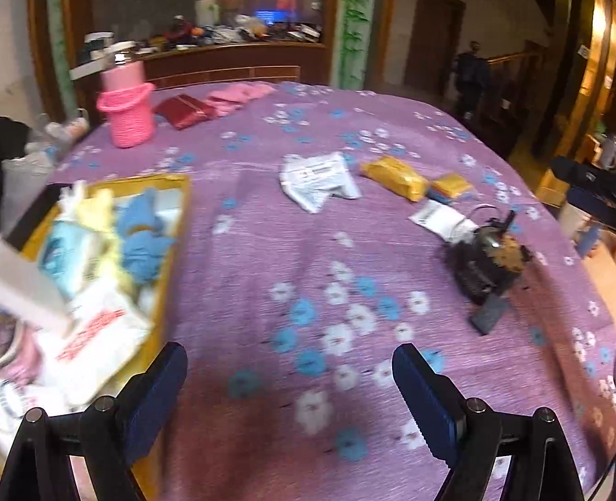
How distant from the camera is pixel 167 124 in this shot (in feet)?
1.458

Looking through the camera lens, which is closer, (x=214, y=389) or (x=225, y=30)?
(x=214, y=389)

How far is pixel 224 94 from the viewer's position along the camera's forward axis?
47.0cm

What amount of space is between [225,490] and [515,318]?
28.8 cm

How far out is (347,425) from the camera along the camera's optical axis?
15.2cm

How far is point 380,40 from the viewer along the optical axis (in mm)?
995

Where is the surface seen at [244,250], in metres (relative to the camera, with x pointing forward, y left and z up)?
(0.241, 0.055, 0.001)

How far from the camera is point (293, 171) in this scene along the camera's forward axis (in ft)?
0.976

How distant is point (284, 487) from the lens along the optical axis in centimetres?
12.0

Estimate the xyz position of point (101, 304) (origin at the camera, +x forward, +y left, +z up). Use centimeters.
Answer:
(14.2, 13.1, -3.3)

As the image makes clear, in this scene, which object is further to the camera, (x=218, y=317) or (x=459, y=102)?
(x=459, y=102)

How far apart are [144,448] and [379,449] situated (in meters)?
0.144

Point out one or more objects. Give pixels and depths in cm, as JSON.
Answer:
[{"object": "pink knitted bottle sleeve", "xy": [127, 106], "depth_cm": 32.6}, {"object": "blue fluffy cloth", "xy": [142, 239], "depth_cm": 17.2}, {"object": "pink folded cloth", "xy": [235, 95], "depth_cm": 48.1}, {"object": "shallow yellow cardboard box", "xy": [175, 225], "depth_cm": 19.8}, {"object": "dark red wallet", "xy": [183, 110], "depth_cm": 44.2}]

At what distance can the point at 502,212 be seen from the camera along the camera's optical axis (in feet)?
1.147

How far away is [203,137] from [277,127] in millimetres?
124

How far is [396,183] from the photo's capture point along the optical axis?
0.331 meters

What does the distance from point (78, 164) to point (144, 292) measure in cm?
34.8

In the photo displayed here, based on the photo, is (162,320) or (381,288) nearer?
(162,320)
